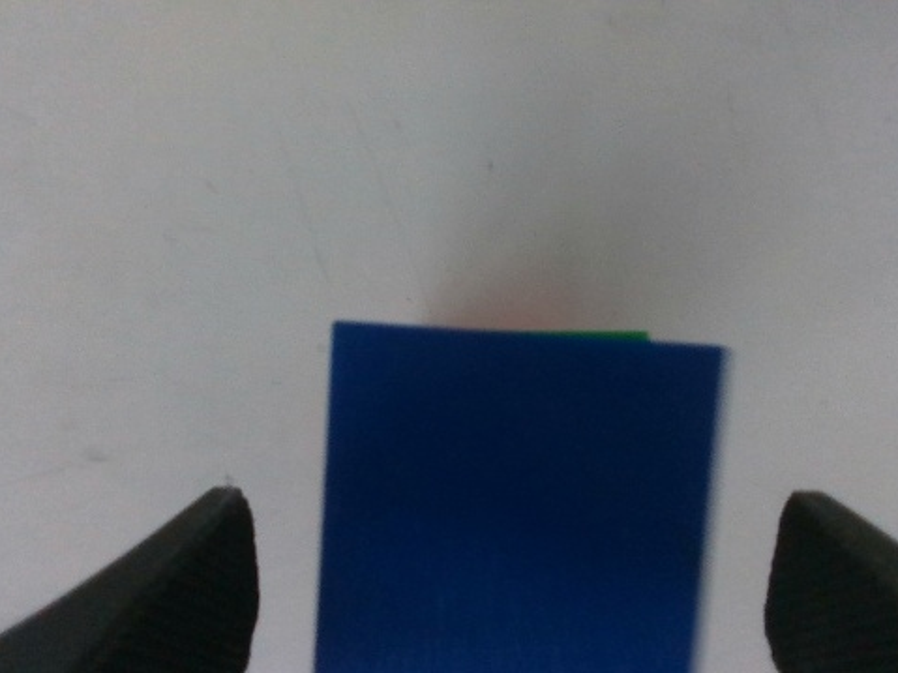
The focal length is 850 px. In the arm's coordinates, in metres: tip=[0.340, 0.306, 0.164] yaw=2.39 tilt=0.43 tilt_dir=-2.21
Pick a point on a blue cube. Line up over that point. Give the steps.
Blue cube: pixel (516, 495)
Where the gripper would land: (507, 520)
Offset right in the image ~ 0.002 m
Offset up in the image ~ 0.005 m
Image right, in the arm's axes = (cos(yaw), sin(yaw)) = (cos(2.39), sin(2.39)) = (-0.731, 0.683)
Image up, in the arm's axes = (-sin(yaw), cos(yaw)) = (-0.683, -0.731)
Move = offset right * image right + offset up * image up = 0.002 * (-0.731, 0.683) + 0.005 * (-0.683, -0.731) = (-0.005, -0.002) m
New position = tip + move = (0.340, 0.306) + (-0.005, -0.002) = (0.335, 0.304) m
Length of the move = sqrt((-0.005)**2 + (-0.002)**2) = 0.005 m
Lined up before the move (within 0.02 m)? 0.005 < 0.02, so yes
